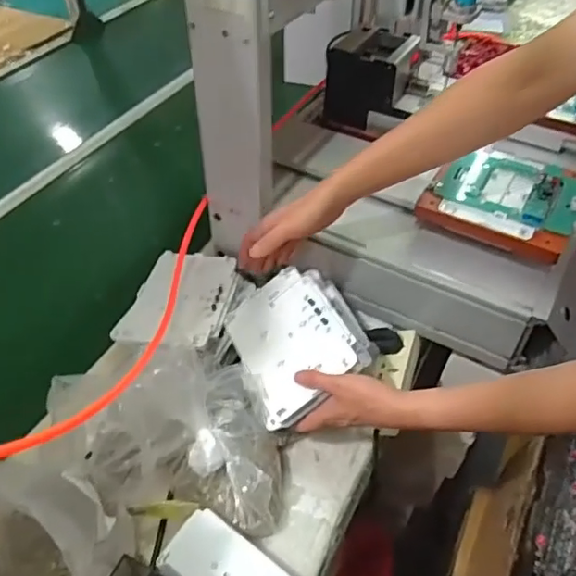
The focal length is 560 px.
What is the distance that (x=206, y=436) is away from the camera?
2.281 ft

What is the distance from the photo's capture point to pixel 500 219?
75.8 centimetres

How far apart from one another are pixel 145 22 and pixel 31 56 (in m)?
0.344

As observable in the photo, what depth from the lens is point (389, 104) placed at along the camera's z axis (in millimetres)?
916

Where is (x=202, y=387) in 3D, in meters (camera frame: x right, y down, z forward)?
(-0.107, 0.124, 0.699)

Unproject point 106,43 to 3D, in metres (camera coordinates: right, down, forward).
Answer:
(-0.514, -0.693, 1.598)

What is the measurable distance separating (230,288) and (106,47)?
3.550 feet

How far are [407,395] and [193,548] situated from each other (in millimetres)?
299

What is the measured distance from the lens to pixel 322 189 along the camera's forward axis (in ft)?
2.378

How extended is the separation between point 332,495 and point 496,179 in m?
0.501

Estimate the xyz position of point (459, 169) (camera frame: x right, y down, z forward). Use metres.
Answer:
(0.253, -0.175, 0.829)

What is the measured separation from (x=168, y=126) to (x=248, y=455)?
85.8 centimetres

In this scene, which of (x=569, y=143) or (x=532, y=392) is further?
(x=569, y=143)

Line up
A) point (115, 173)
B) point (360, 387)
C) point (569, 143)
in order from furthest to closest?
point (115, 173), point (569, 143), point (360, 387)

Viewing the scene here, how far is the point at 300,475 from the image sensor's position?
739mm

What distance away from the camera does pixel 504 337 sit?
78.6 cm

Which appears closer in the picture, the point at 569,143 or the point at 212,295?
the point at 212,295

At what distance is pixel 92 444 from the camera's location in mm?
626

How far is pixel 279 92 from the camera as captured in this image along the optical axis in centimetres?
146.6

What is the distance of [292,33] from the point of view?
1.368m

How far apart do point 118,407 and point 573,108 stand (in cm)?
85.4

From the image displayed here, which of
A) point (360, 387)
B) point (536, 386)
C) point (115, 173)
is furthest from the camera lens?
point (115, 173)
